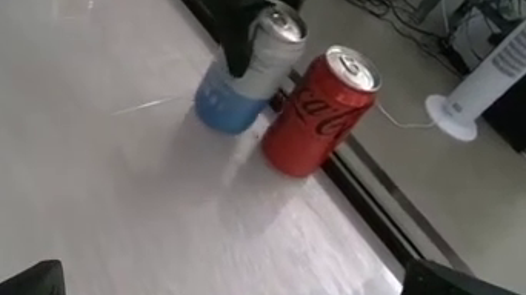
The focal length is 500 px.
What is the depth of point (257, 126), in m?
0.535
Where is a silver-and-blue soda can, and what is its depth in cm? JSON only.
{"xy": [231, 96], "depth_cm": 46.8}
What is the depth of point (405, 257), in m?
0.497
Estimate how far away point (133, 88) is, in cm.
49.9
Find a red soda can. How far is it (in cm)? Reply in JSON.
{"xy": [332, 96], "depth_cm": 42.7}
